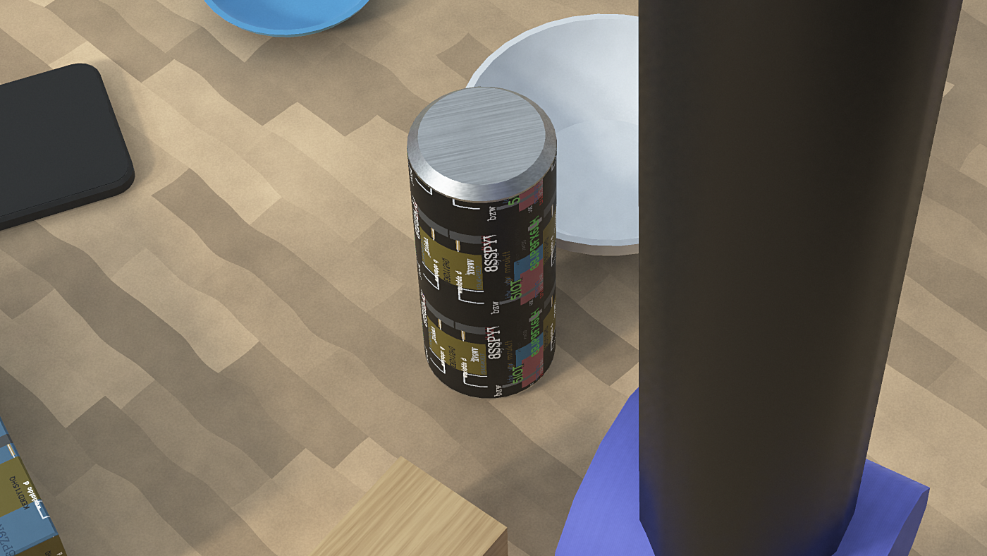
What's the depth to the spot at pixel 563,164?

85.4cm

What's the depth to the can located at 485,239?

69.9cm

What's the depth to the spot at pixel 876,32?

33.0cm

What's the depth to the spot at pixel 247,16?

90.9cm

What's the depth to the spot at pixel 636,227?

83.3cm

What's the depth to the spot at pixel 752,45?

33.4cm

